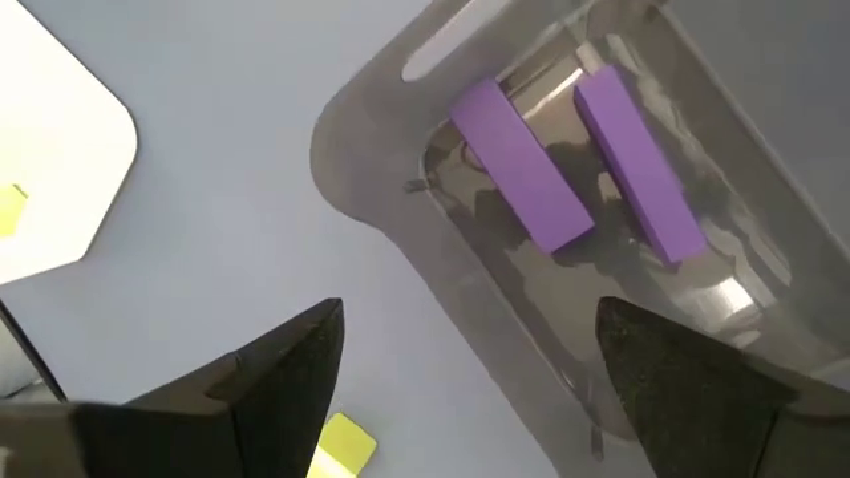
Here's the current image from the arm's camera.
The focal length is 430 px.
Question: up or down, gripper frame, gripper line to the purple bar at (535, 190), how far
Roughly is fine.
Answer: up by 12 mm

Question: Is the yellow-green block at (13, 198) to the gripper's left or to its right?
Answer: left

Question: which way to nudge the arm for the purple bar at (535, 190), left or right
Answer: right

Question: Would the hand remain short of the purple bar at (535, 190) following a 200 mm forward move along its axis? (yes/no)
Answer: no

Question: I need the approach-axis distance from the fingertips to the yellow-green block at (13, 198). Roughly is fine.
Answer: 183 mm

